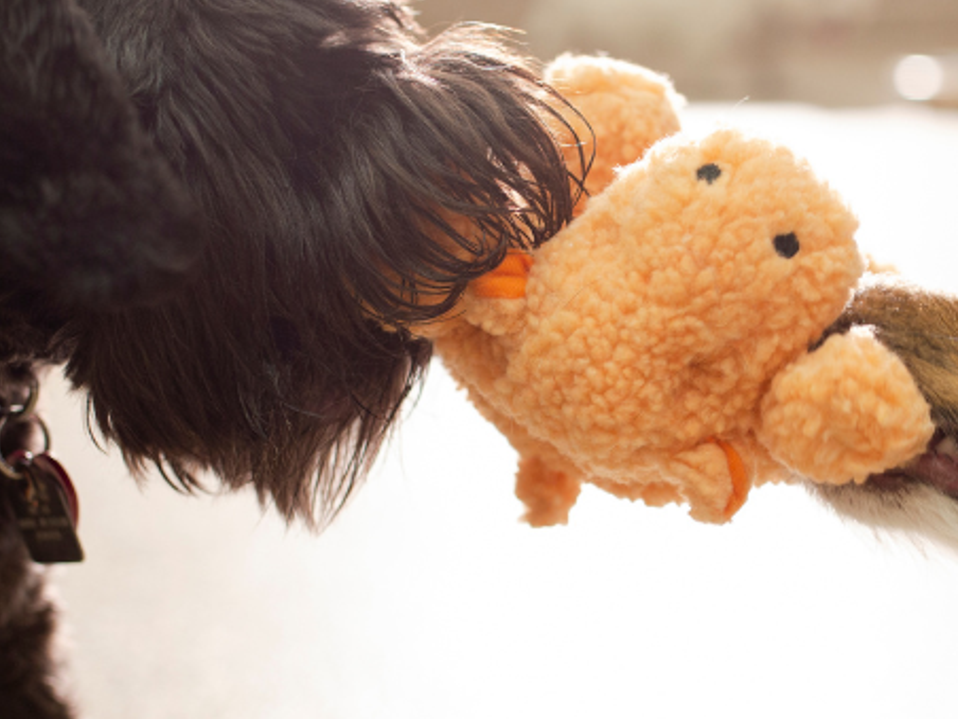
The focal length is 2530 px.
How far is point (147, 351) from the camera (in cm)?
75.4
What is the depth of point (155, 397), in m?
0.76
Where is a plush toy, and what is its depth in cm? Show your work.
Pixel: (681, 321)
Opposite edges: (562, 232), (884, 469)
Size in pixels = sqrt((884 - 562)^2 + (469 - 232)^2) = 400 px
Real size: about 11.5 cm
Distance from the camera = focal length * real size / size in pixels = 2530 * 11.5 / 400 = 72.7 cm
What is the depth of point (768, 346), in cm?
73.1
